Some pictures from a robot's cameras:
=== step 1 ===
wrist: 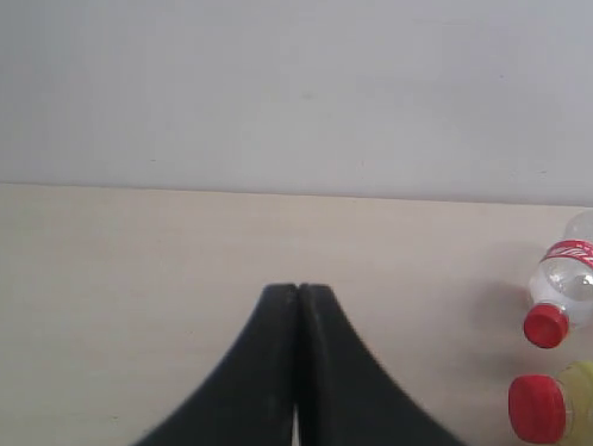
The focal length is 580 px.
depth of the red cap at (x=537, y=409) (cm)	38.3
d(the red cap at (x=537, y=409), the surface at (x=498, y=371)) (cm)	8.6
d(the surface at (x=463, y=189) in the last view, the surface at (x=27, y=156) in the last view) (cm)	53.1
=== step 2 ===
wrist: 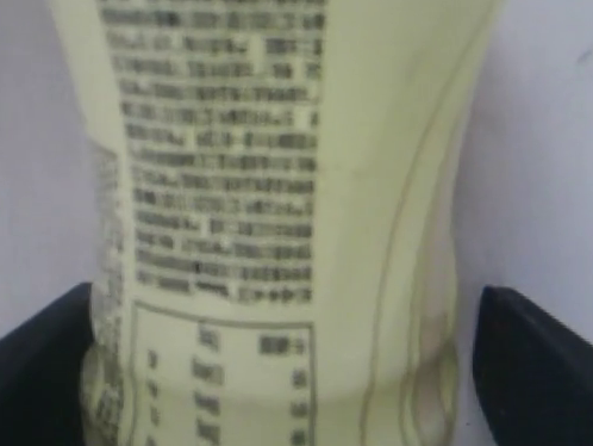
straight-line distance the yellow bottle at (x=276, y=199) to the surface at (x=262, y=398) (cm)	2.4
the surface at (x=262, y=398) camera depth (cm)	7.0
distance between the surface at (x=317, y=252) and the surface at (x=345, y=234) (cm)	0.4
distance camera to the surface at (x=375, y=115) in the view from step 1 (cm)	69.3
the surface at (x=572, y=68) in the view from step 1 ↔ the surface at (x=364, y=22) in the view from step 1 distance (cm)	26.9
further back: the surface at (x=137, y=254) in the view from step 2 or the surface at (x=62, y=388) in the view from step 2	surface at (x=62, y=388) in the view from step 2
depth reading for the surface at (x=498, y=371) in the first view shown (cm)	46.9
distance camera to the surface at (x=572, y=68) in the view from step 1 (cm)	70.1
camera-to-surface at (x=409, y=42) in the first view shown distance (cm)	65.2
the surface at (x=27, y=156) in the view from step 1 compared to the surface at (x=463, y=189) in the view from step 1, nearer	surface at (x=27, y=156) in the view from step 1
